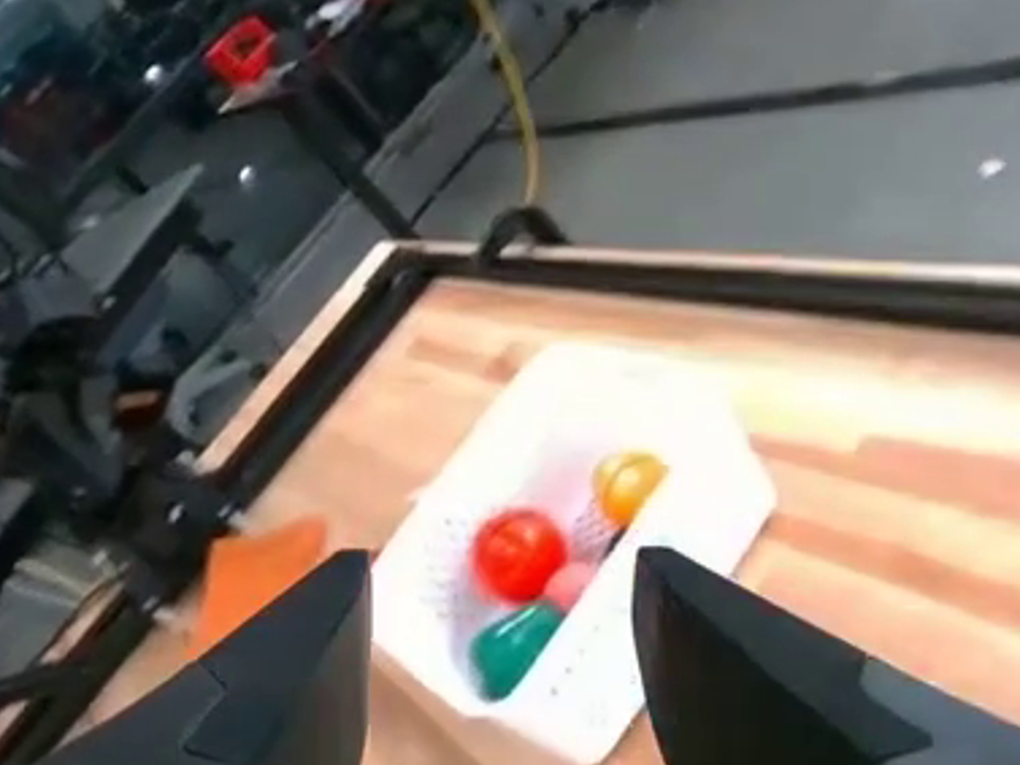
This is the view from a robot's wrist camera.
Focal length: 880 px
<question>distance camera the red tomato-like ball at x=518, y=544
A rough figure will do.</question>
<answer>49 cm.</answer>
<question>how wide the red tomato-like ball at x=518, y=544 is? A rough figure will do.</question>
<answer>5 cm.</answer>
